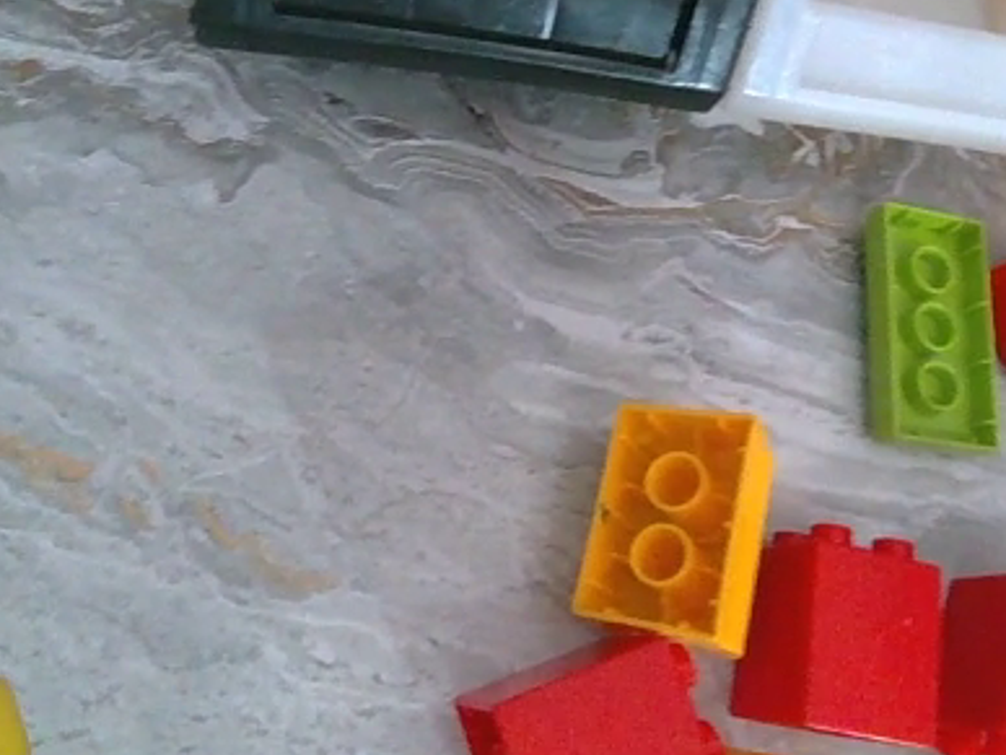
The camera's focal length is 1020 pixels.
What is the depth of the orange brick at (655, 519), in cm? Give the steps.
Actual size ~ 3.6 cm
Edges: (594, 508), (763, 540)
Apparent size = sqrt((763 - 594)**2 + (540 - 508)**2) = 172 px
Depth = focal length * actual size / apparent size = 1020 * 3.6 / 172 = 21.3 cm
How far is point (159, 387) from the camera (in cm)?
21.4
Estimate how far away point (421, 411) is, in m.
0.230
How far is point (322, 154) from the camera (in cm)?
23.9
